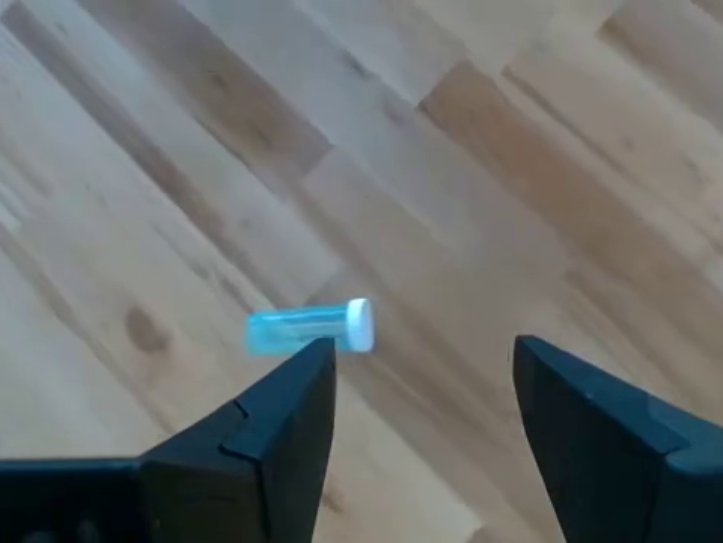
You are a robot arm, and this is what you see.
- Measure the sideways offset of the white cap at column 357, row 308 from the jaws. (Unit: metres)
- 0.025m left
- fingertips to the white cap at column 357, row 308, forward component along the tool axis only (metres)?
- ~0.126m
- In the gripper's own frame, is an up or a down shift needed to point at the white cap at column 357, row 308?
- down
